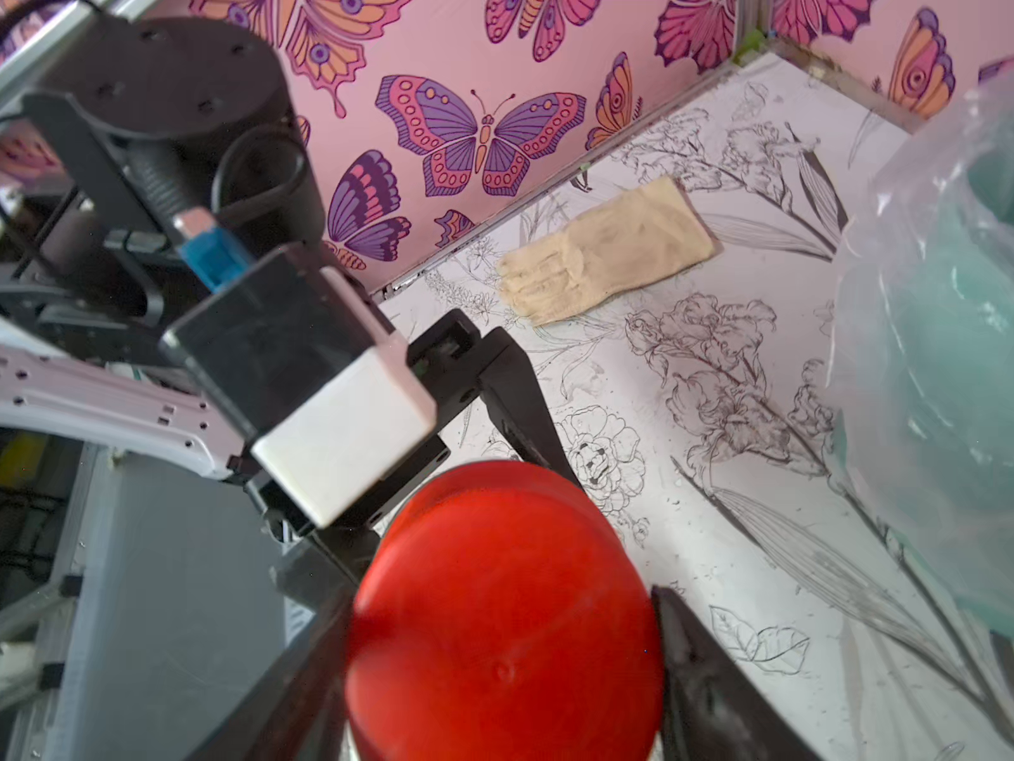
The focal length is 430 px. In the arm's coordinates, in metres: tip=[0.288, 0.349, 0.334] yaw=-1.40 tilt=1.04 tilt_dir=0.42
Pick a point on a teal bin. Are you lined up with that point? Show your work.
Teal bin: at (989, 396)
Spot straight below the gripper: (503, 617)
Offset right in the image ≈ 0.143 m
Offset up in the image ≈ 0.062 m
Image right, in the arm's axes = (cos(yaw), sin(yaw)) = (cos(-1.40), sin(-1.40)) = (0.170, -0.985)
Image up, in the arm's axes = (-sin(yaw), cos(yaw)) = (0.985, 0.170)
Move = offset right × image right + offset up × image up = 0.143 × (0.170, -0.985) + 0.062 × (0.985, 0.170) = (0.085, -0.130) m
New position = tip + move = (0.288, 0.349) + (0.085, -0.130) = (0.373, 0.219) m
Length of the move = √(0.085² + (-0.130)²) = 0.155 m
Lined up (within 0.02 m)? 0.155 ≥ 0.02, so no
